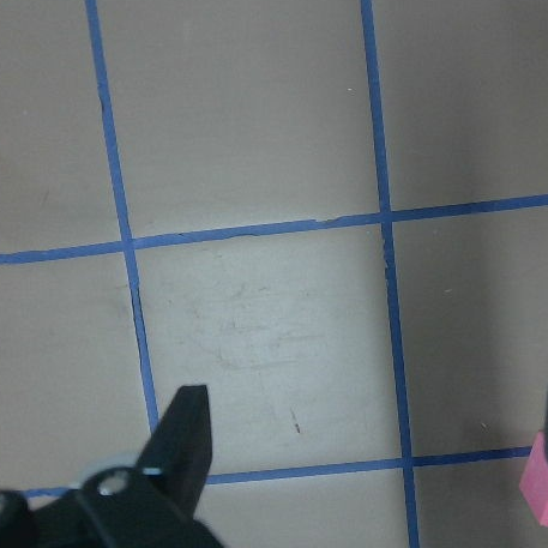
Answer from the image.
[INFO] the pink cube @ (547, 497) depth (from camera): 19.0 in
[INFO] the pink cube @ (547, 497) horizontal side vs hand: right
